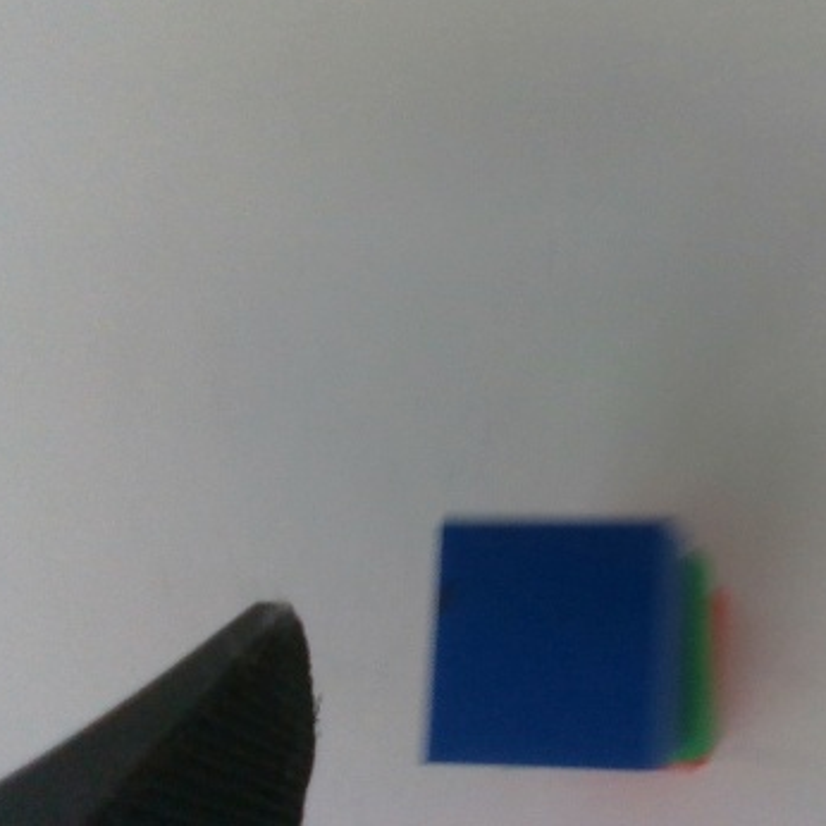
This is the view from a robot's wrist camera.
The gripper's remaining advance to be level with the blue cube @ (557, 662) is eight centimetres.
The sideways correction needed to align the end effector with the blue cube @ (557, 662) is one centimetre left.
